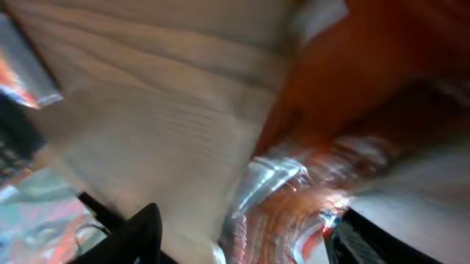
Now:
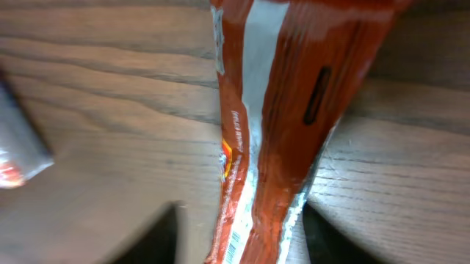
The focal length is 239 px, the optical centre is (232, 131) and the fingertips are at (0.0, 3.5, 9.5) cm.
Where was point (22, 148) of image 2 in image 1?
[34, 80]
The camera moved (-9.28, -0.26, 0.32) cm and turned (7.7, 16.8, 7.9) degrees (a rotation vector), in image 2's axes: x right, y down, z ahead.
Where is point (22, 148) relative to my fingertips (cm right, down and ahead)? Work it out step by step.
In image 1: (34, 80)
Lens distortion: small
Without the rotation = (34, 80) rotated by (-7.7, -16.8, -7.9) degrees = (-129, 143)
Disparity in x = -129 - 22 = -151 px
Pixels from centre = -129 - 232 = -361 px
Depth = (focal length * move right - pixels from centre * move ahead) / disparity = (239 * (-9.28) - (-361) * 0.32) / (-151) = (-2217.92 - (-115.52)) / (-151) = -2102.4 / (-151) = 13.9 cm
Right of the camera ≈ -12.4 cm
Down from the camera ≈ 1.0 cm
From the fingertips = (right, down, depth) - fingertips = (-12.4, 1.0, 13.9) - (0.0, 3.5, 9.5) = (-12.4, -2.5, 4.4) cm
Between the fingers? no
